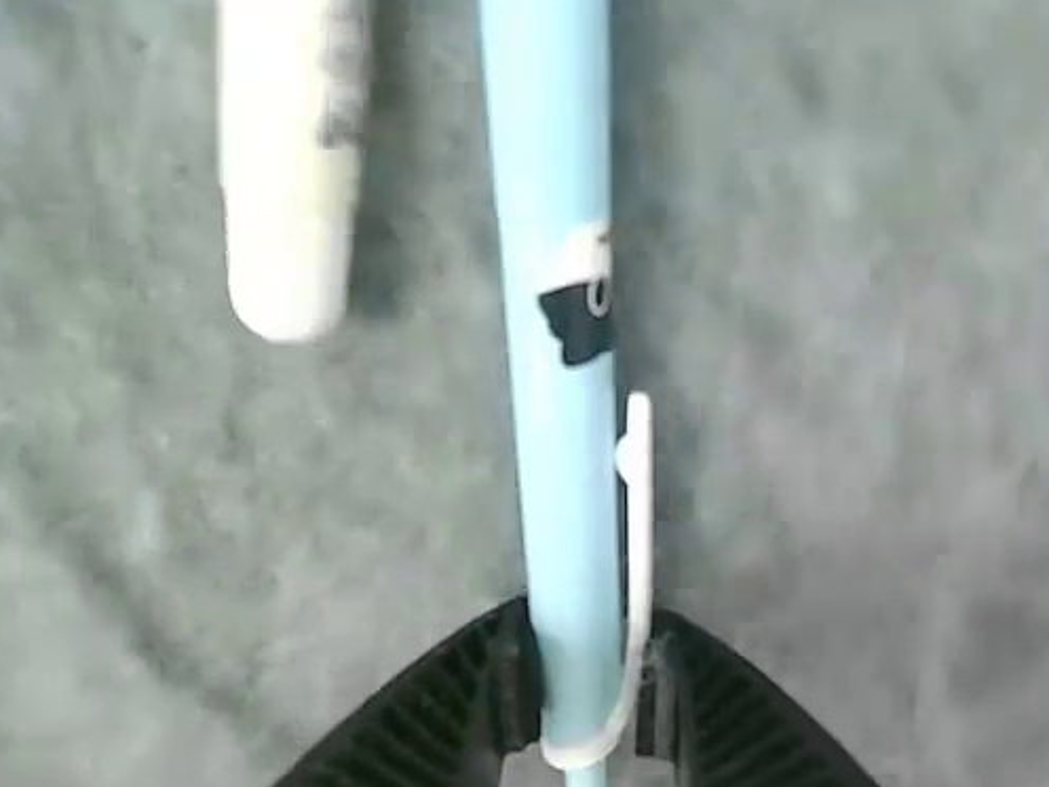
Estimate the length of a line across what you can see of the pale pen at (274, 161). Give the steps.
Real size ≈ 1.4 cm
Edge pixels: (218, 161), (359, 161)
Size in the image = 359 − 218 = 141 px
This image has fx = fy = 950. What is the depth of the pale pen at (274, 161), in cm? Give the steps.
Distance from the camera = focal length × real size ÷ size in the image = 950 × 1.4 ÷ 141 = 9.4 cm
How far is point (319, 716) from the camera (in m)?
0.134
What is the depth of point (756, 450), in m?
0.111
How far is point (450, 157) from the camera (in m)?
0.098
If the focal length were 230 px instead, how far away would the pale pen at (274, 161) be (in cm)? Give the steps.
Distance from the camera = focal length × real size ÷ size in the image = 230 × 1.4 ÷ 141 = 2.3 cm
